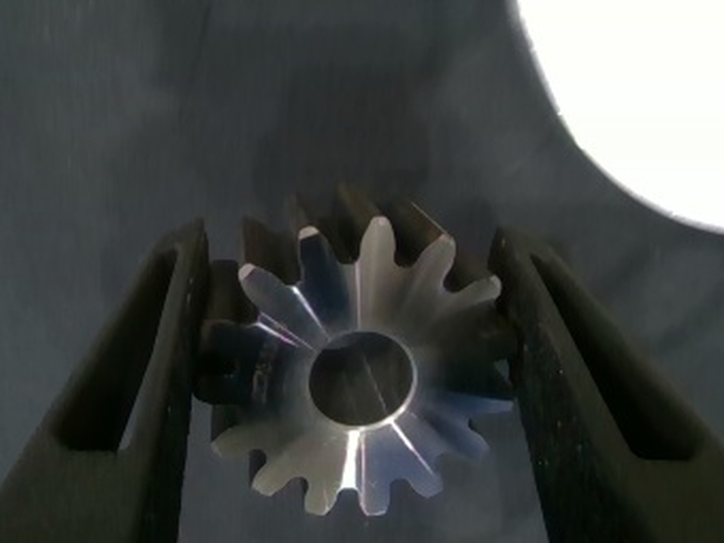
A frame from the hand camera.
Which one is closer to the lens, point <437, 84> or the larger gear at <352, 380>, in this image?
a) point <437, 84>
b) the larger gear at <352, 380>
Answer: b
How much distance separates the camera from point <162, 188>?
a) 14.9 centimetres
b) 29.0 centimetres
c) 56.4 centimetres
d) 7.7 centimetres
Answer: a
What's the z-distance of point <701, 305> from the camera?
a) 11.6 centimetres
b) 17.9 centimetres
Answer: b
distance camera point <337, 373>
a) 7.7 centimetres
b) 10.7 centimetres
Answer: b
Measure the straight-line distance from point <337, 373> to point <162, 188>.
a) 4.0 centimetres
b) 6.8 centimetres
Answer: b
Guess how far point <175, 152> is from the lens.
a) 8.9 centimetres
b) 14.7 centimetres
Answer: b
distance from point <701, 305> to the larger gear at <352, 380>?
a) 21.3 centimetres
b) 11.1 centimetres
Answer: b
